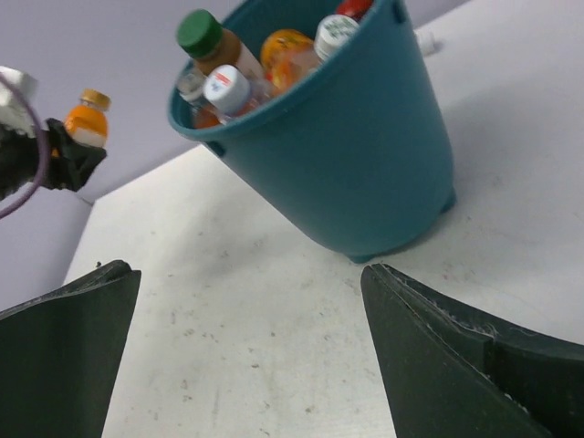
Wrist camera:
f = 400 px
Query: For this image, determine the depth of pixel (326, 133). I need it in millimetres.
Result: 316 millimetres
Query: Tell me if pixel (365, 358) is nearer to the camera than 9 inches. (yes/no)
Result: no
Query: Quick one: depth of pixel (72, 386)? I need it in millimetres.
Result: 93 millimetres
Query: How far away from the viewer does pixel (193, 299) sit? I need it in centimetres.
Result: 63.3 centimetres
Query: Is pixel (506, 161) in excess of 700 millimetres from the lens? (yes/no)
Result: no
